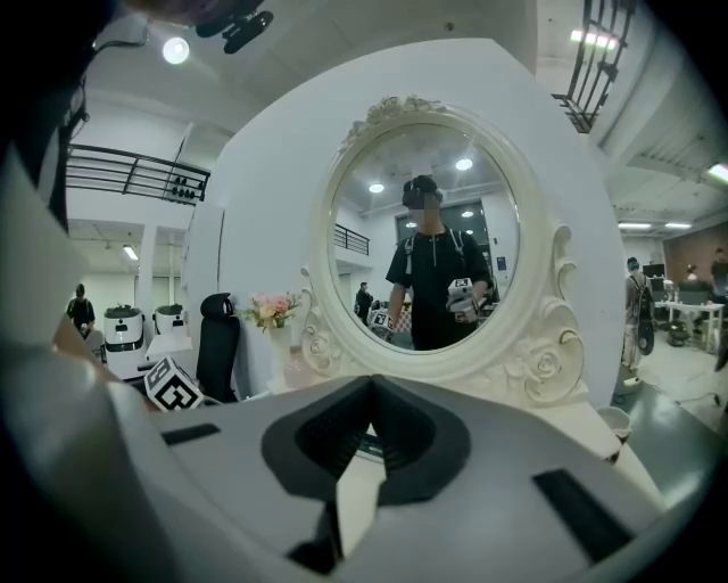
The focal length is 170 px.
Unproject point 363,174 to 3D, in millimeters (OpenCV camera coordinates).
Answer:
(-14, -331, 439)

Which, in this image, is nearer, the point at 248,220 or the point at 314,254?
the point at 314,254

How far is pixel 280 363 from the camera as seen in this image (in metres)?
0.492

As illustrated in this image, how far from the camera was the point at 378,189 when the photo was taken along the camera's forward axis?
42.3 cm

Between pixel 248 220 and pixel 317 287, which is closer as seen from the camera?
pixel 317 287

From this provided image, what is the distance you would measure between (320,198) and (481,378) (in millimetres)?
589

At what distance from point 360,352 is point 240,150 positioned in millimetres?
2051

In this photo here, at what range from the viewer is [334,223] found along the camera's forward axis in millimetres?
484

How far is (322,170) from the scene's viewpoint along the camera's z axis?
0.495 metres

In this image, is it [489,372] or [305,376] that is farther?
[305,376]

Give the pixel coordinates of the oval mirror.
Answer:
(424,240)

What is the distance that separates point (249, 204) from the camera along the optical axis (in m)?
0.835

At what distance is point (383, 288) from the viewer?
0.414 m

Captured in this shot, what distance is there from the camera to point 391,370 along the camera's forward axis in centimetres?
34.5

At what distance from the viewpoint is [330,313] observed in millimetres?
430

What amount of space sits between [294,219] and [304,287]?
0.268m

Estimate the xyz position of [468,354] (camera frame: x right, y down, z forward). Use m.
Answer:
(0.182, 0.118, 0.278)

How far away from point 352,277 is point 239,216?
1.036 m
